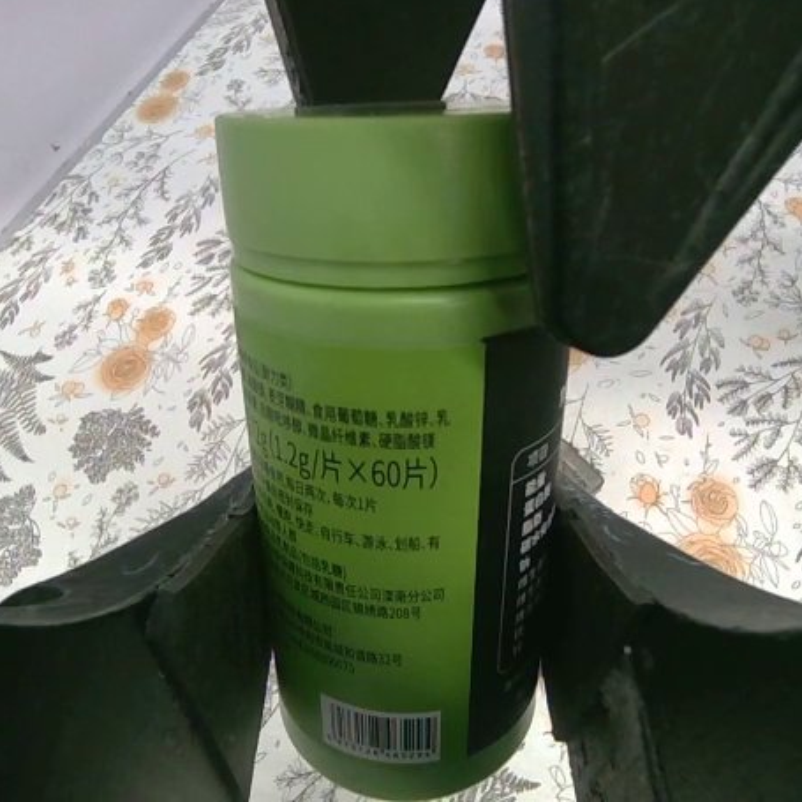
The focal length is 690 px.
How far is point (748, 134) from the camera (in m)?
0.065
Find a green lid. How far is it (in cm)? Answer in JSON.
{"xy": [351, 201], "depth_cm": 7.5}
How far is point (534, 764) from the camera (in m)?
0.350
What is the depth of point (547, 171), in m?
0.062
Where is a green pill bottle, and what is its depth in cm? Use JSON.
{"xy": [402, 379], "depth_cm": 8.3}
